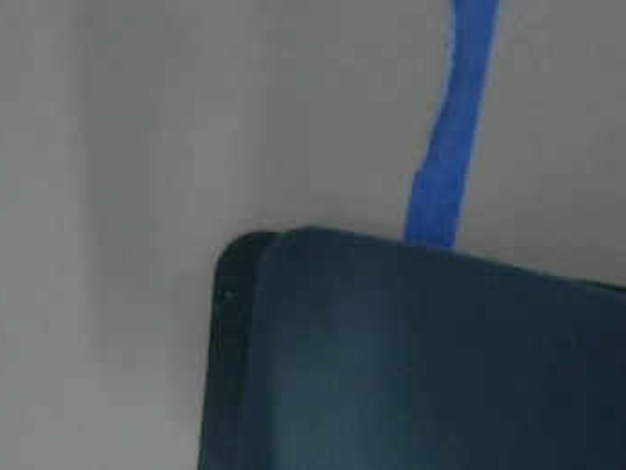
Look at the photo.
- How far is pixel 476,420 from me, looking through this camera (mm)? Answer in a sentence.
- It's roughly 154 millimetres from the lens.
- Estimate depth: pixel 258,213. I need it in mm. Tell me briefly.
- Estimated at 168 millimetres.
- Is pixel 516,318 less than 100 millimetres out from the lens? Return a boolean.
- False
- what is distance of pixel 107,153 to the camera
I need it in mm. Tell me briefly.
- Estimated at 173 millimetres.
- What is the Euclidean distance between pixel 258,213 and pixel 171,434 (mm)? Tell me briefly.
- Somewhere around 52 millimetres.
- Could you work out the distance between pixel 107,153 and pixel 140,465 (mm)? Tell me briefly.
- About 67 millimetres, straight-line.
- 130 millimetres: is pixel 171,434 farther than that from the camera? Return a boolean.
- True
